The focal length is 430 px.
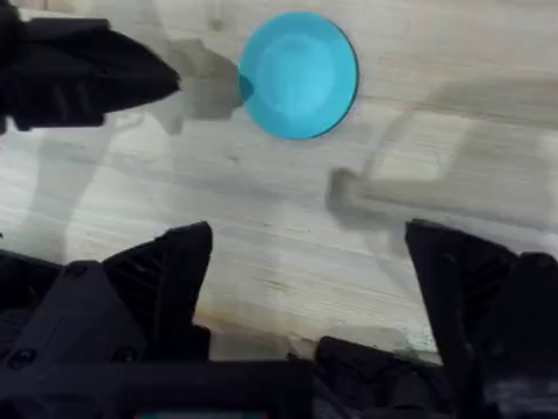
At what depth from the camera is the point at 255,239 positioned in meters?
0.45

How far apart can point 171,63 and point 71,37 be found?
0.15 metres

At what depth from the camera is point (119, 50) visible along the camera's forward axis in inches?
11.96

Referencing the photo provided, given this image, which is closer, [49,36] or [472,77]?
[49,36]

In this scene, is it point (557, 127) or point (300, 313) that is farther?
point (300, 313)

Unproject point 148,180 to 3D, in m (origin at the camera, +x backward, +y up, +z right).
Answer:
(-0.476, 0.031, -0.142)

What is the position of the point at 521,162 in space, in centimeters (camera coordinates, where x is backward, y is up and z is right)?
(-35.8, 4.1, 21.2)

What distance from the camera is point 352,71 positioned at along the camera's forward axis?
378 mm

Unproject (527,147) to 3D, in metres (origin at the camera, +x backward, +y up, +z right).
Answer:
(-0.354, 0.054, 0.215)

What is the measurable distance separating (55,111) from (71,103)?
1.2 cm

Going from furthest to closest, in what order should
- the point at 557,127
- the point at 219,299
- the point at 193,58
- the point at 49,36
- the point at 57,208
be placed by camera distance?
the point at 57,208 → the point at 219,299 → the point at 193,58 → the point at 557,127 → the point at 49,36

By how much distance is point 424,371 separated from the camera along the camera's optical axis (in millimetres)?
414

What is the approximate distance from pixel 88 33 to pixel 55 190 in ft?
0.88

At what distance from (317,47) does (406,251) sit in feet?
0.69

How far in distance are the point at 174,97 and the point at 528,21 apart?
333 mm

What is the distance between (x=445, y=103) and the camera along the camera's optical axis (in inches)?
14.46

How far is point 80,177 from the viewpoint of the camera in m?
0.50

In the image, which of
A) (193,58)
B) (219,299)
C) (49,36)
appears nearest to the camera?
(49,36)

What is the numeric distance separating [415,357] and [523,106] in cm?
25.9

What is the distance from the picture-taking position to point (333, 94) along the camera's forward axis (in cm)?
38.9

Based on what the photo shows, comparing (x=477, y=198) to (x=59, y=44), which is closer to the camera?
(x=59, y=44)

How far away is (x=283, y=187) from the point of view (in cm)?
43.0

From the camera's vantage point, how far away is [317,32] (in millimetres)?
383
